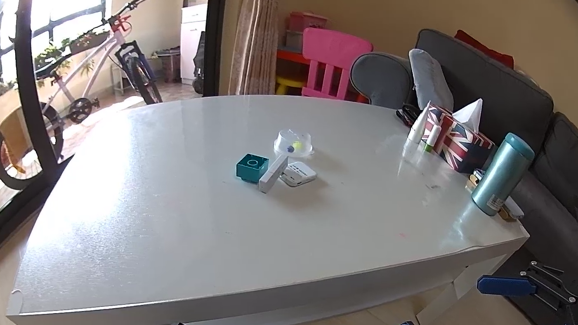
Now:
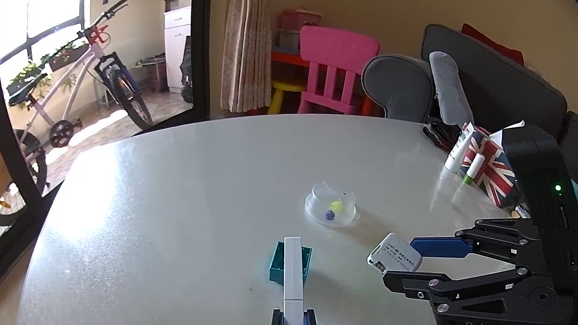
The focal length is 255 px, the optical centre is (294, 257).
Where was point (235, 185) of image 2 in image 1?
[226, 132]
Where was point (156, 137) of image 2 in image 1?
[166, 106]
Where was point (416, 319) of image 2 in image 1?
[348, 213]
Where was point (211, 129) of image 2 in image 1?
[216, 101]
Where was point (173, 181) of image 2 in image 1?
[181, 129]
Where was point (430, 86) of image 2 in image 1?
[409, 79]
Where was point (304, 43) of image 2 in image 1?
[306, 43]
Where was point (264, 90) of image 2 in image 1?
[268, 84]
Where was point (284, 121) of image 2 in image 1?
[276, 99]
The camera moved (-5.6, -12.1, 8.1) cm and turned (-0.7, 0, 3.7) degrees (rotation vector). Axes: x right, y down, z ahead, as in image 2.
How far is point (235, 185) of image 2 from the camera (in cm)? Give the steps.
Match in image 1: (226, 132)
Lens distortion: too large to triangulate
Depth ≈ 31.0 cm
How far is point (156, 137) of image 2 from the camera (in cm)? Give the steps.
Match in image 1: (166, 106)
Lens distortion: too large to triangulate
Depth ≈ 38.1 cm
